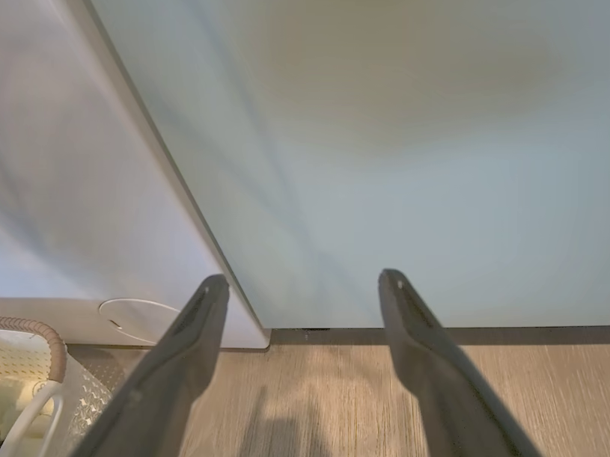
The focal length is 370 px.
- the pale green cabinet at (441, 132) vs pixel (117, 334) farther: pixel (117, 334)
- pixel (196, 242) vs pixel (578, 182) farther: pixel (196, 242)
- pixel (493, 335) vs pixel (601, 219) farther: pixel (493, 335)
